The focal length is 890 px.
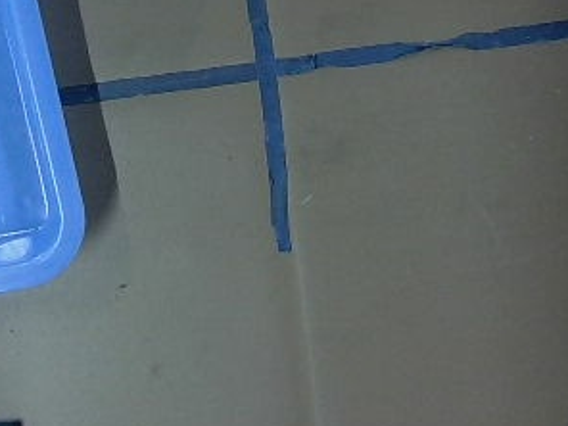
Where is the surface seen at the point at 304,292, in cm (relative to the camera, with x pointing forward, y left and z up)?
(50.6, -1.1, -4.4)

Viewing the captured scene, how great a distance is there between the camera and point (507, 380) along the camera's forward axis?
1.723ft

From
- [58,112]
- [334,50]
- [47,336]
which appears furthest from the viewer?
[47,336]

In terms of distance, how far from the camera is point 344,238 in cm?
50.0

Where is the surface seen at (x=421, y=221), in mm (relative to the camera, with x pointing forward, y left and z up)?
(500, -75, -4)

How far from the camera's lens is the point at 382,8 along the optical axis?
47.0 centimetres

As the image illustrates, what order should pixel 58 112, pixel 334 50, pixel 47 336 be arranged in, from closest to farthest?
pixel 58 112, pixel 334 50, pixel 47 336

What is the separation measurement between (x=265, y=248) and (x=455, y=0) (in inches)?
6.64

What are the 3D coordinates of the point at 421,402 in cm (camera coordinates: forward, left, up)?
(52.6, -7.7, -10.6)

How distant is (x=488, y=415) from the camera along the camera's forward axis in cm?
53.0

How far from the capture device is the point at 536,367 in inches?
20.64

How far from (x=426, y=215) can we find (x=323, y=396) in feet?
0.388

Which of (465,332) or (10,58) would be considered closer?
(10,58)

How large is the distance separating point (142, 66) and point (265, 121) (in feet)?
0.239

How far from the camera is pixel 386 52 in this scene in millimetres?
476

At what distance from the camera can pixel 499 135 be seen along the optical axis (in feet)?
1.610

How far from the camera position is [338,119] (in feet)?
1.587

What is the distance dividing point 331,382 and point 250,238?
3.75 inches

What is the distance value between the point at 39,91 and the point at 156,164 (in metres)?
0.078

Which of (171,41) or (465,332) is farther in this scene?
(465,332)

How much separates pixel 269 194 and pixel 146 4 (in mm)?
123

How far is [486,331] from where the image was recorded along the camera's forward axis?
51.7 cm

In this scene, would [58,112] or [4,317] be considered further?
[4,317]
